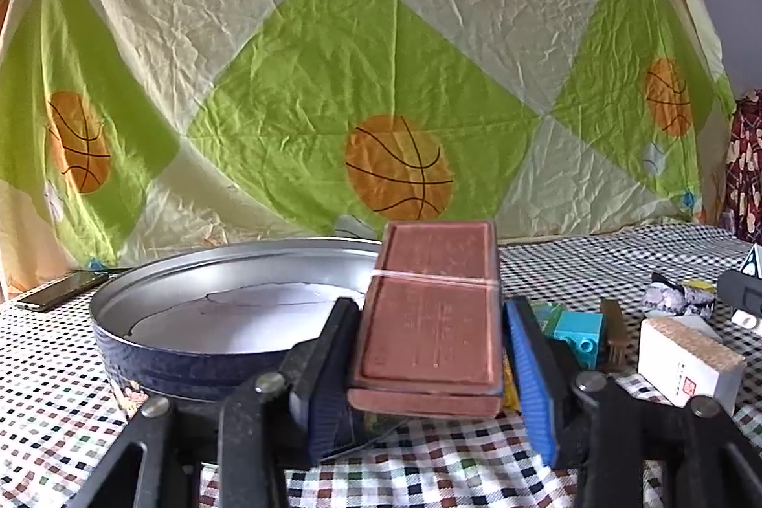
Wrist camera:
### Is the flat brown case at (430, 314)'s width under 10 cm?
yes

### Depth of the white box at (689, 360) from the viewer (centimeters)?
It's 17.5 cm away.

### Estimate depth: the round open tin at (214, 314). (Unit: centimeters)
Looks like 33.6 cm.

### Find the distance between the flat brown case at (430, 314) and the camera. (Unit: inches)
I'd say 4.5 in.

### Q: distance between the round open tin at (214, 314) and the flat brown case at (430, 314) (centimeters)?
~31.5 cm

